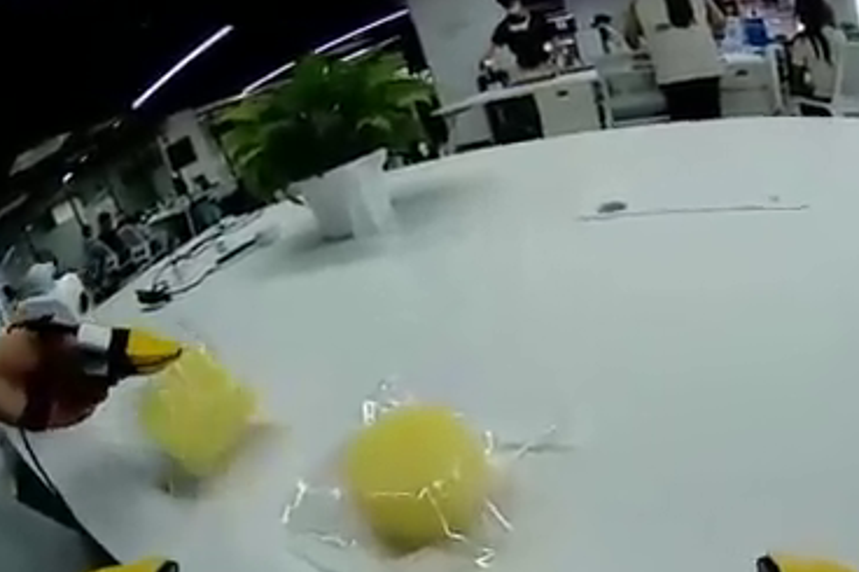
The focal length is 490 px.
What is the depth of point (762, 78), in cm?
218.1
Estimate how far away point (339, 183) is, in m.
0.746
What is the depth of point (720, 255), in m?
0.416
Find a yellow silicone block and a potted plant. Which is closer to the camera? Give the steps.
Yellow silicone block: pixel (414, 465), depth: about 25.2 cm
Potted plant: pixel (311, 138), depth: about 70.2 cm
Comparison: 25.2 < 70.2
Closer: yellow silicone block
